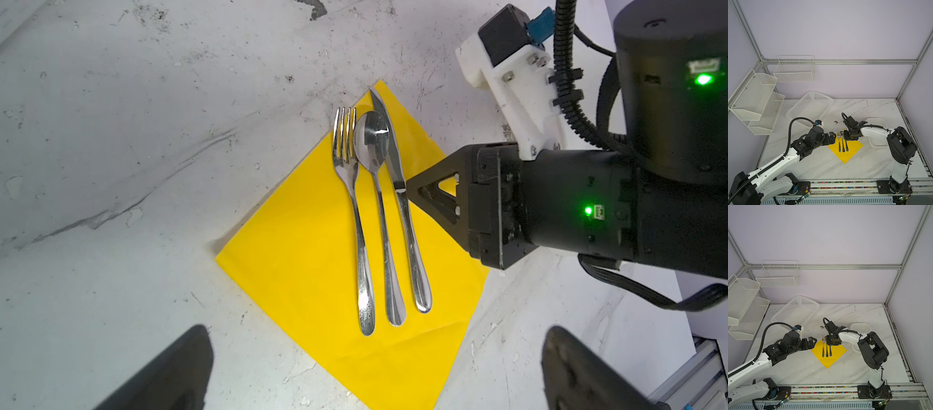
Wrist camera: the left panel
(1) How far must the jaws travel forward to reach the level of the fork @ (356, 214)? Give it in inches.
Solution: 6.2
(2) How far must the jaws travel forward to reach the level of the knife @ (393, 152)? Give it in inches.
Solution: 8.0
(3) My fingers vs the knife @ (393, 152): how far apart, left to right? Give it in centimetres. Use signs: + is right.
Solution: 1.4
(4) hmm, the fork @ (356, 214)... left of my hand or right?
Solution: left
